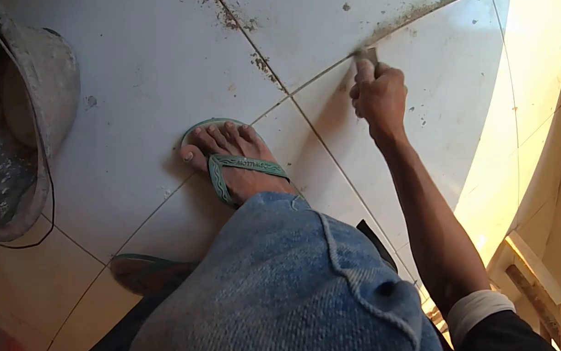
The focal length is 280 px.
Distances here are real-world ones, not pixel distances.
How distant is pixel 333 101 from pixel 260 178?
0.575ft

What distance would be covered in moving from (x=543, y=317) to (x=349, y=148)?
4.187ft

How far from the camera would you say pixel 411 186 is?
0.33m

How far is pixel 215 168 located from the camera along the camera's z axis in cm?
40.9

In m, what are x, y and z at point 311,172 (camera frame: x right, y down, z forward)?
(0.057, -0.005, 0.512)

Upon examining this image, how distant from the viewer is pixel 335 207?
1.816 ft

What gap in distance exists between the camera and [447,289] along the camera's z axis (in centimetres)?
28.8

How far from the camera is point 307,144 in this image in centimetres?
48.2

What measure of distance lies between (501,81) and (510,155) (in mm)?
262

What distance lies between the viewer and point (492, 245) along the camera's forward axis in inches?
33.17

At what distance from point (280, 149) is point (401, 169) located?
0.692ft

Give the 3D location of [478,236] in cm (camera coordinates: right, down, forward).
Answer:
(67.9, 20.5, 78.5)

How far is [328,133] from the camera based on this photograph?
1.579 ft

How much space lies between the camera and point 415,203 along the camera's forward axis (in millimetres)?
328

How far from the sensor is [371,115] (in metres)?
0.36

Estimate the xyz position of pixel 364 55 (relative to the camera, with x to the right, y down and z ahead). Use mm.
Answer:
(125, -193, 406)
